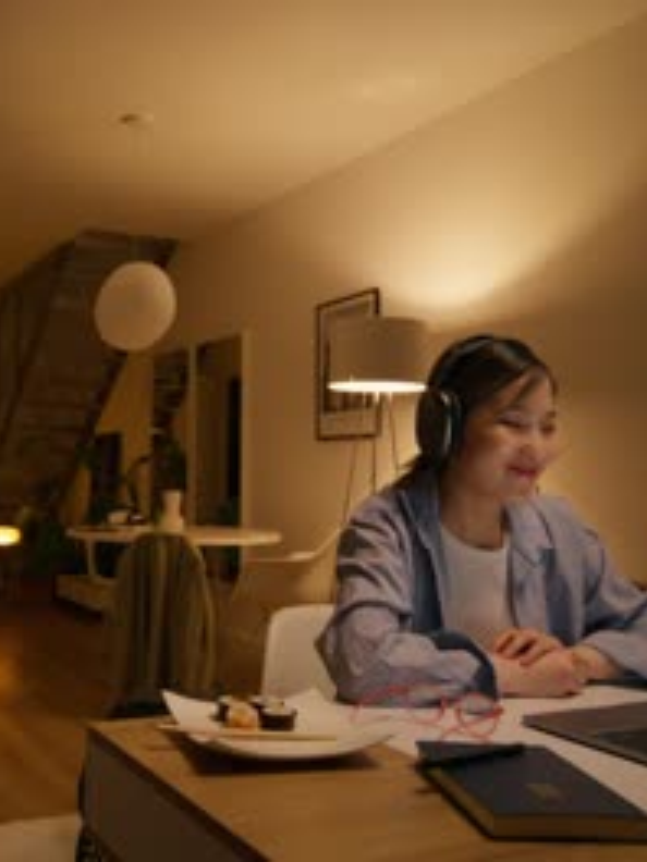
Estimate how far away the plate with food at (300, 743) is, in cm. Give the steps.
Edge pixels: (170, 729), (397, 727)
Physical span across the line of sight ≈ 25.0 cm
Span in pixels = √((397 − 170)² + (729 − 727)²) = 227 px
Focal length ≈ 900 px
Distance = focal length × physical span / span in pixels = 900 × 25.0 / 227 = 99.1 cm
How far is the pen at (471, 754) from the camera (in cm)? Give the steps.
Edge pixels: (418, 750), (525, 750)
Physical span across the line of sight ≈ 10.6 cm
Span in pixels = 525 − 418 = 107 px
Distance = focal length × physical span / span in pixels = 900 × 10.6 / 107 = 89.2 cm
